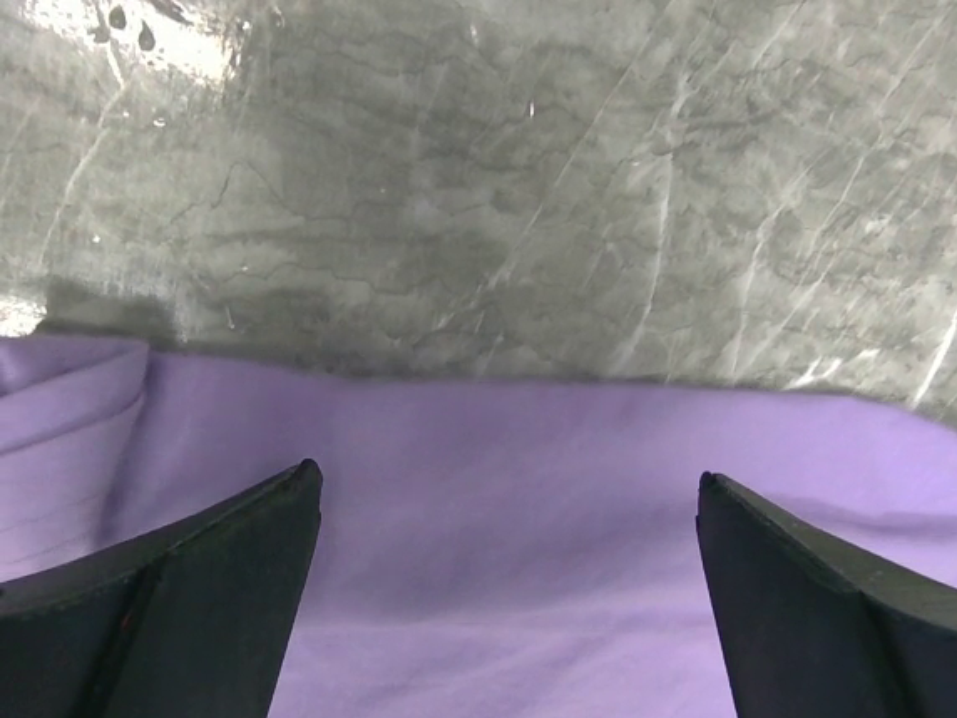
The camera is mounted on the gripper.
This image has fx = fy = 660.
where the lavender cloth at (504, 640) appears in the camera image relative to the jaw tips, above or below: below
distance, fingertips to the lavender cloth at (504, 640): 10 centimeters
